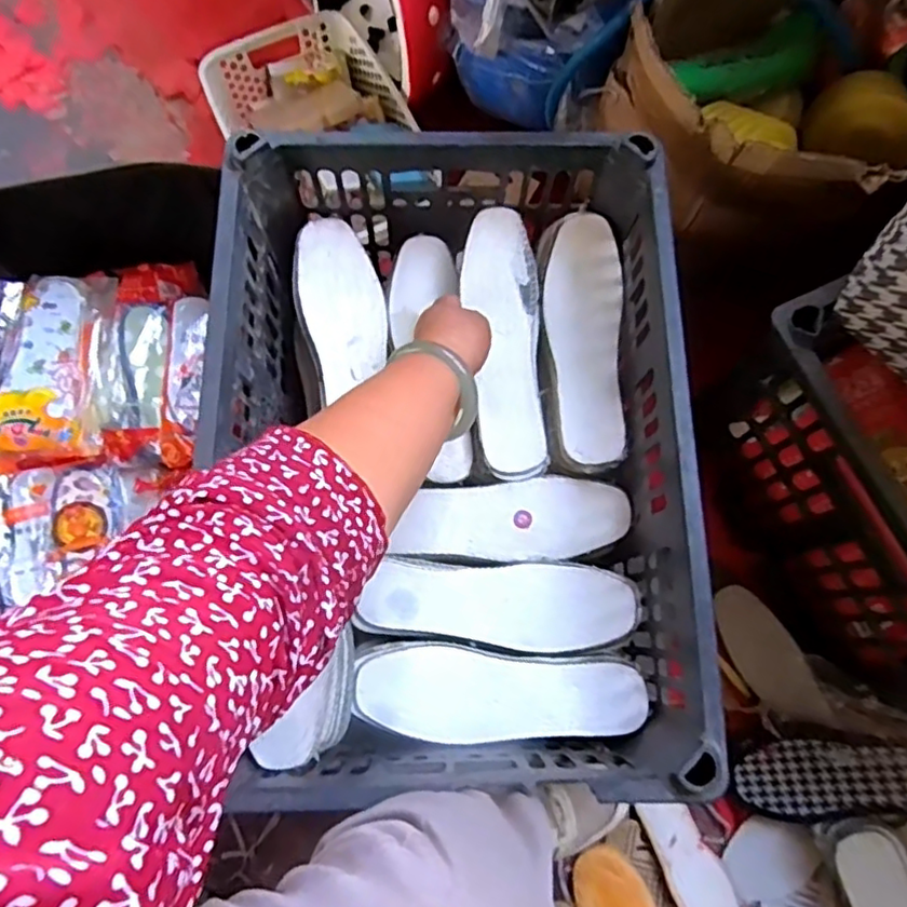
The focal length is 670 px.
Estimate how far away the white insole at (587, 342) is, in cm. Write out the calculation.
Edge pixels: (580, 211), (587, 473)
Real span ~ 22.6 cm
Span in pixels = sqrt((587 - 580)**2 + (473 - 211)**2) = 262 px
Distance = focal length * real span / span in pixels = 670 * 22.6 / 262 = 57.8 cm
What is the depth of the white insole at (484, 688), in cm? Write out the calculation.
Edge pixels: (354, 693), (648, 693)
Real span ~ 22.5 cm
Span in pixels = 648 - 354 = 294 px
Distance = focal length * real span / span in pixels = 670 * 22.5 / 294 = 51.3 cm
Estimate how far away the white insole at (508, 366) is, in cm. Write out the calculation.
Edge pixels: (493, 206), (509, 479)
Real span ~ 23.8 cm
Span in pixels = sqrt((509 - 493)**2 + (479 - 206)**2) = 273 px
Distance = focal length * real span / span in pixels = 670 * 23.8 / 273 = 58.4 cm
